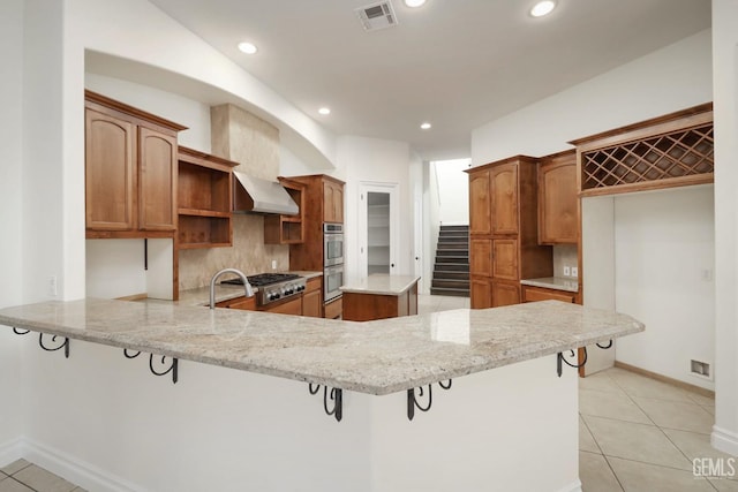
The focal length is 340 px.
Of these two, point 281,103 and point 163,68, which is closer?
point 163,68

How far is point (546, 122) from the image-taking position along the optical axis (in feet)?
14.3

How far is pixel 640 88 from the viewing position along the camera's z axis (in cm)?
337

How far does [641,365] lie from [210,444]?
391 cm

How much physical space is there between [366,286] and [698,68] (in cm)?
356

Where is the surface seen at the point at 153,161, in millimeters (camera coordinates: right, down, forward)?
(-1614, -632, 2588)

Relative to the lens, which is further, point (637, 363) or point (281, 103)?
point (281, 103)

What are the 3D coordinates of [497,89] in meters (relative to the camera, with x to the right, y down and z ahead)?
(1.52, -1.86, 4.09)

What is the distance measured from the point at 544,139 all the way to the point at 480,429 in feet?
13.2

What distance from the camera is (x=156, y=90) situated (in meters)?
3.21

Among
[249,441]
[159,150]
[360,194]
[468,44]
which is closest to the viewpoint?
[249,441]

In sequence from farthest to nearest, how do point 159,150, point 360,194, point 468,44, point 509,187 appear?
point 360,194, point 509,187, point 468,44, point 159,150

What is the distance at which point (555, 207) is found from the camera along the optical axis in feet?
12.9

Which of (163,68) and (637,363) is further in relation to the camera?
(637,363)

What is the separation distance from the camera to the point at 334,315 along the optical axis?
5.38 metres

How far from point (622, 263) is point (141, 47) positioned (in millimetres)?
4681

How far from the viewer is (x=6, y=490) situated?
1909 mm

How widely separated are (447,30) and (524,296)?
2.89 metres

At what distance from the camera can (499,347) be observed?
1133 mm

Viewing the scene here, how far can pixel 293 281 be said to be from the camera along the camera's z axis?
4.07m

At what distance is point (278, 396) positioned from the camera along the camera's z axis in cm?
138

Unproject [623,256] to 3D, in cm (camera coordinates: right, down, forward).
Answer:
(259, 11, 351)

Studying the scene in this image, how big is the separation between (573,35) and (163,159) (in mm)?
3573
